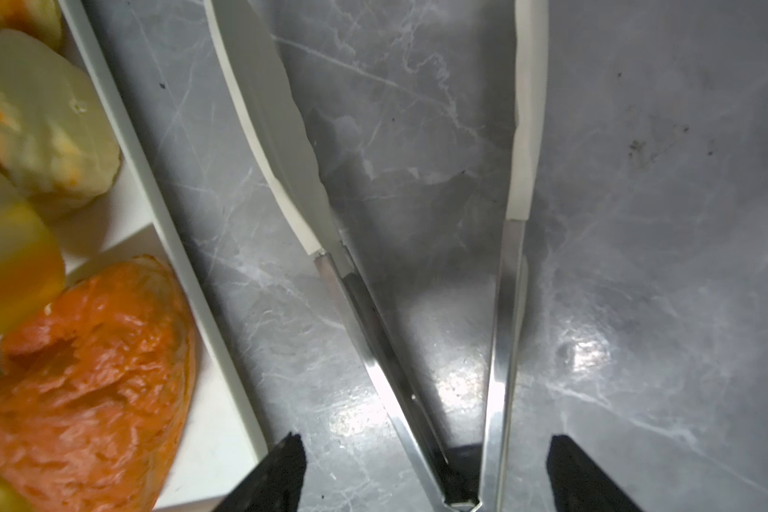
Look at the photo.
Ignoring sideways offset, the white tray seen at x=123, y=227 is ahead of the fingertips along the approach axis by 84 mm.
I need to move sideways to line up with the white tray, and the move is 142 mm to the left.
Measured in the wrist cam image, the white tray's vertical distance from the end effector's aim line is 38 mm up.
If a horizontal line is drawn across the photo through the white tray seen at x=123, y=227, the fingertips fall below it.
